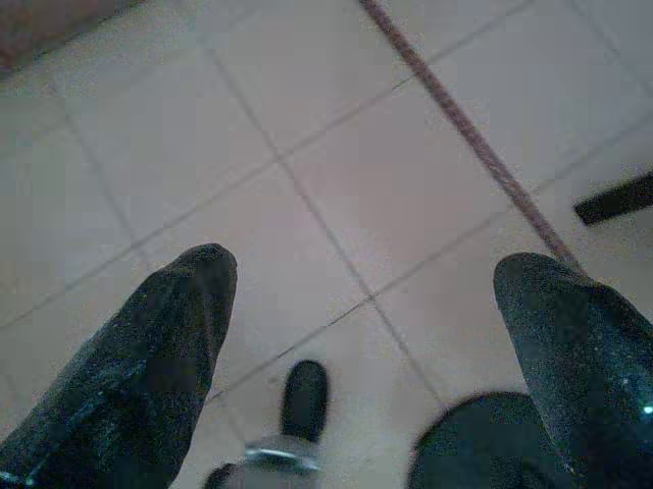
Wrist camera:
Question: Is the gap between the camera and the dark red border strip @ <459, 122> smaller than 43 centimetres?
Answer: no

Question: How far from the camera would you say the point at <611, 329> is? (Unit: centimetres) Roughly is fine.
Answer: 6

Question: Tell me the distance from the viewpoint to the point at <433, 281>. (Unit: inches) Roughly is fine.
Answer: 27

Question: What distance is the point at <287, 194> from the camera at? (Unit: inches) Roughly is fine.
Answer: 28

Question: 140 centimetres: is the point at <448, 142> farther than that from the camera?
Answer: no

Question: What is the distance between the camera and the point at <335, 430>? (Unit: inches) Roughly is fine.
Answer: 25

